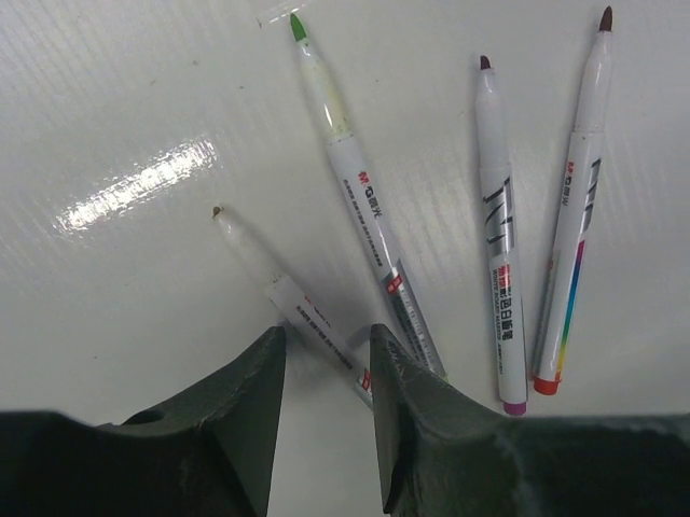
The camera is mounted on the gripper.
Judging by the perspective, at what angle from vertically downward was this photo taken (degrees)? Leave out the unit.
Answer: 19
